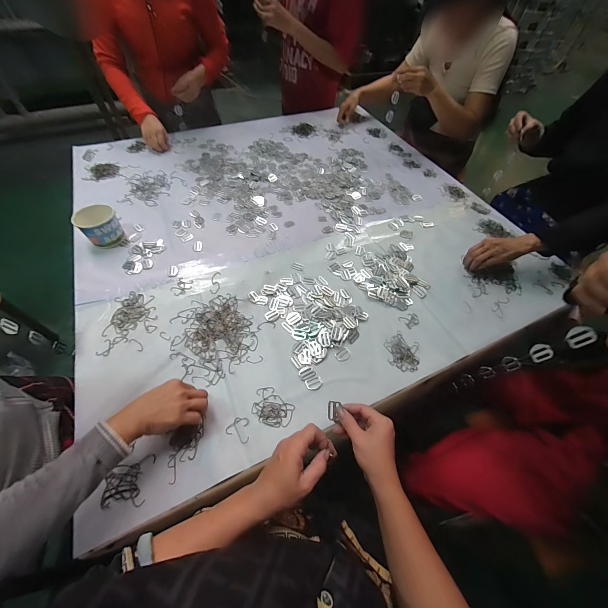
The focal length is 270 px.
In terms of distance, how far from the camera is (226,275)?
696mm

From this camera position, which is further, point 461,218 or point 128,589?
point 461,218

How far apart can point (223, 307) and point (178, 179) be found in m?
0.588

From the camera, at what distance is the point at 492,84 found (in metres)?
0.946

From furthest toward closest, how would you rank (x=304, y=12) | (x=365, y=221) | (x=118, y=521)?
(x=304, y=12) > (x=365, y=221) > (x=118, y=521)

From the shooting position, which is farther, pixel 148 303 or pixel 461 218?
pixel 461 218

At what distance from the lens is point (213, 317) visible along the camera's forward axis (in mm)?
614

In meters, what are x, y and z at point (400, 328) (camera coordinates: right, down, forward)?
(0.223, 0.057, 0.628)

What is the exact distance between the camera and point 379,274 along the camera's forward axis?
70.2 centimetres

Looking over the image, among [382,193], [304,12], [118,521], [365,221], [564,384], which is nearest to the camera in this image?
[118,521]

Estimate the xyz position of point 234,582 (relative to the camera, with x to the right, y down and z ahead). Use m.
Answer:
(-0.059, 0.239, 0.233)

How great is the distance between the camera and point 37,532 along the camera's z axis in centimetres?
30.7

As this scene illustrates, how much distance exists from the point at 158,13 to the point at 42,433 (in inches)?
52.06

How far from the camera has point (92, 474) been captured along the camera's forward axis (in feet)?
1.147

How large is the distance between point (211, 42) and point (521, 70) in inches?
59.21

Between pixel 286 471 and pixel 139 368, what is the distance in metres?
0.370

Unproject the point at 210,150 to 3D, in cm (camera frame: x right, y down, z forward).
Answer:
(-36.5, -59.8, 106.1)

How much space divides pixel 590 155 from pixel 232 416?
1.224 metres

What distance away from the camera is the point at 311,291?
66.9cm

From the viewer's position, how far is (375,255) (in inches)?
29.62

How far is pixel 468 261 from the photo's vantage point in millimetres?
725

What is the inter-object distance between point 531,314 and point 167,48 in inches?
58.57
